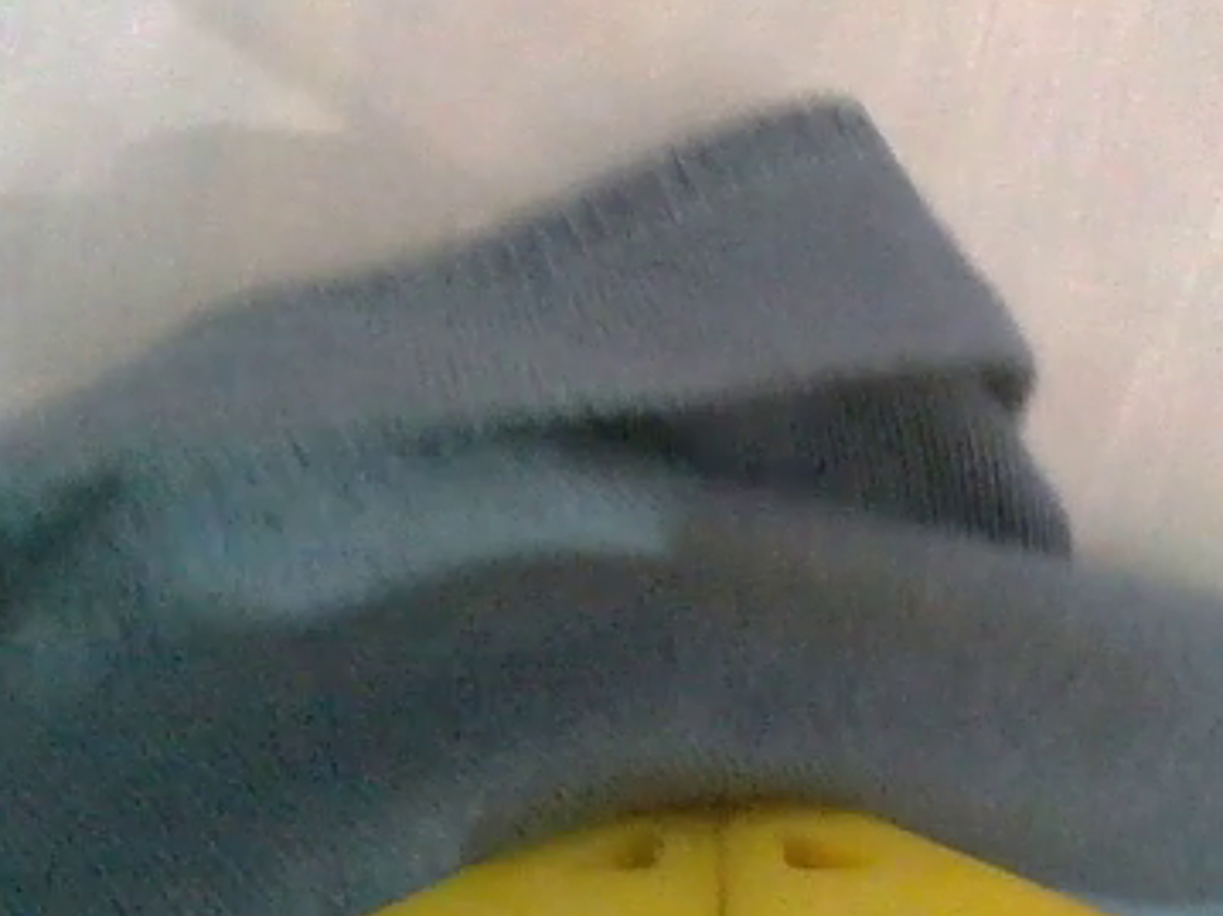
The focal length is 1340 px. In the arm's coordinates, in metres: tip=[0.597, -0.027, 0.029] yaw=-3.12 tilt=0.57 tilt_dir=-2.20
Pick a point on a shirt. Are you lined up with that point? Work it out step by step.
Shirt: pixel (666, 417)
Where the gripper would land: (706, 801)
Error right in the picture ≈ -0.004 m
Error up in the picture ≈ 0.030 m
Picture right, in the arm's axes = (cos(yaw), sin(yaw)) = (cos(-3.12), sin(-3.12)) = (-1.000, -0.022)
Picture up, in the arm's axes = (-sin(yaw), cos(yaw)) = (0.022, -1.000)
Move = error right × picture right + error up × picture up = -0.004 × (-1.000, -0.022) + 0.030 × (0.022, -1.000) = (0.005, -0.030) m
Goal = tip + move = (0.597, -0.027) + (0.005, -0.030) = (0.602, -0.057) m
Length of the move = √(0.005² + (-0.030)²) = 0.030 m
Lined up (within 0.02 m)? 0.030 ≥ 0.02, so no
